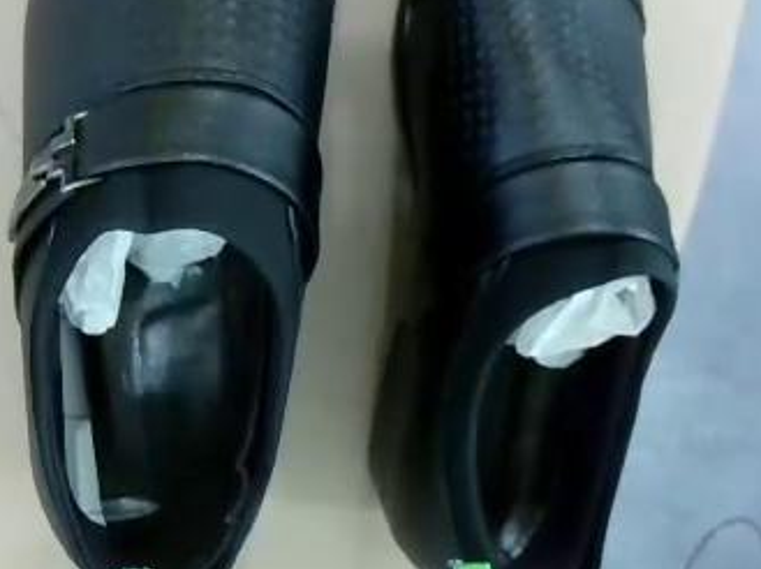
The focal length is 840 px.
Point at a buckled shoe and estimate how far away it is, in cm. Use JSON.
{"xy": [167, 151], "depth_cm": 18.0}
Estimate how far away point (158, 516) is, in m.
0.254
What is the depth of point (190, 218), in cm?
17.8
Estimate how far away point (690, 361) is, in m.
1.380
